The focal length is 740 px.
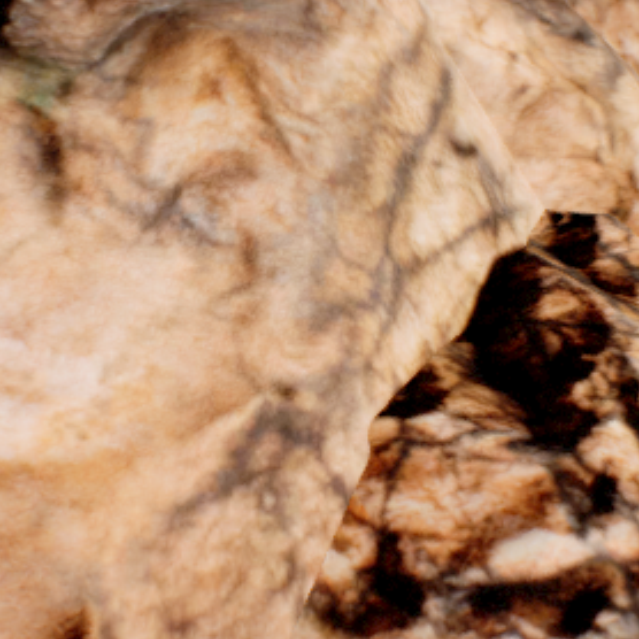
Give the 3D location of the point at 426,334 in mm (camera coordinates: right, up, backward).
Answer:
(760, -81, -5350)

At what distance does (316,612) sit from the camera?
3.87 meters

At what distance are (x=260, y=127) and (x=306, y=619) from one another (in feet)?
9.90

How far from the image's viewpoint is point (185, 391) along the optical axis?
4.22 metres

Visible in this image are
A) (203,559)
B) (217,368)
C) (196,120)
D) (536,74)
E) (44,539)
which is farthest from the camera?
(536,74)

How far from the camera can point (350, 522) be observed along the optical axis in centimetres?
418

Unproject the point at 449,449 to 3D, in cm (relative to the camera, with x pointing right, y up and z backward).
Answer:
(75, -74, -443)

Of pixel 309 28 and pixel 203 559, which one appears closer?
pixel 203 559

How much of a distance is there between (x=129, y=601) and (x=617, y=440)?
2.86m

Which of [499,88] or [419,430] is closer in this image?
[419,430]

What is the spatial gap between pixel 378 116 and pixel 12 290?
9.84ft

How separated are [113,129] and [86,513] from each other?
264 centimetres

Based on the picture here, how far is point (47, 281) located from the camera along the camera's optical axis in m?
4.27

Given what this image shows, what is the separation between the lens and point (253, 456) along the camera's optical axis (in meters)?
4.18

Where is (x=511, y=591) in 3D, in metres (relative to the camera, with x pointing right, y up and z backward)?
(0.94, -1.32, -3.82)

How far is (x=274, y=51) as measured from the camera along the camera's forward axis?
17.1 feet

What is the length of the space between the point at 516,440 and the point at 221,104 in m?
2.88

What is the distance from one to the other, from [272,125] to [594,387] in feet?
8.98

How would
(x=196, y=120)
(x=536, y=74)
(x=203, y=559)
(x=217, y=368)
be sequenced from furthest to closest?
(x=536, y=74) > (x=196, y=120) > (x=217, y=368) > (x=203, y=559)

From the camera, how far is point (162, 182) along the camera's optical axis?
4818 millimetres

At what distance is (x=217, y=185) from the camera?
4766 mm

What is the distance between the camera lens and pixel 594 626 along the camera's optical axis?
3.72 m

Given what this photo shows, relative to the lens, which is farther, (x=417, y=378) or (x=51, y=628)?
(x=417, y=378)
